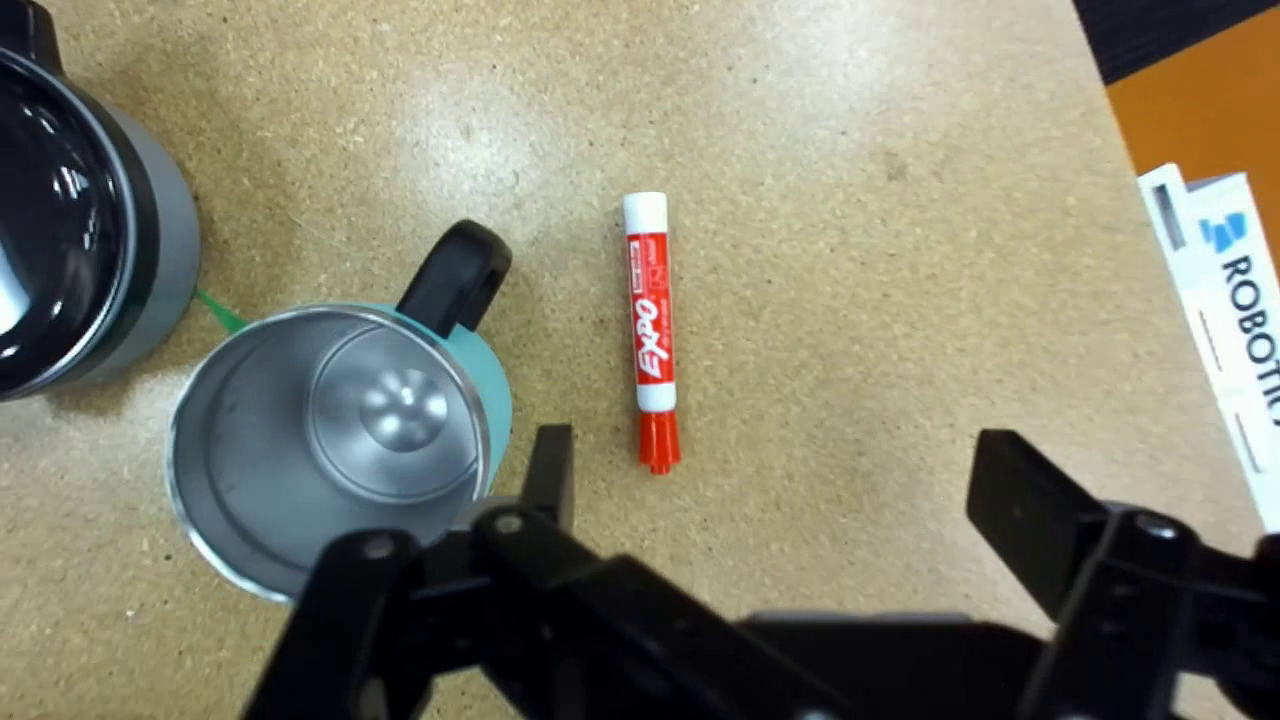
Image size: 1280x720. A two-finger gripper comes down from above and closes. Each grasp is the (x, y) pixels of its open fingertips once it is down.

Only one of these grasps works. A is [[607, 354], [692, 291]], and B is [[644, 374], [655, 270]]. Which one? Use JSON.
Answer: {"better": "A", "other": "too_narrow"}

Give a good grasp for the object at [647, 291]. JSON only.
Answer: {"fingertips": [[606, 337], [692, 332]]}

